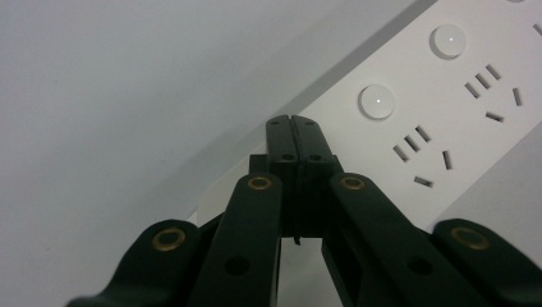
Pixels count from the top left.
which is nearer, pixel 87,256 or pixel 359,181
Pixel 359,181
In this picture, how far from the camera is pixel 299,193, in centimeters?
~8 cm
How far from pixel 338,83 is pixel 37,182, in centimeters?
~15 cm
